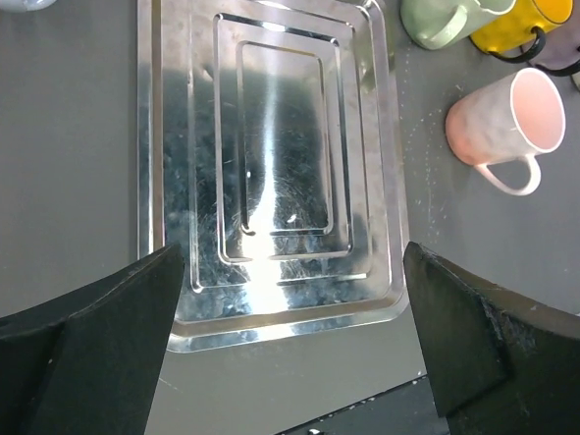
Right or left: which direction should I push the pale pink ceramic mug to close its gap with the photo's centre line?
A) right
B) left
B

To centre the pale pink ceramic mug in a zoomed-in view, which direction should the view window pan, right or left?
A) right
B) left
A

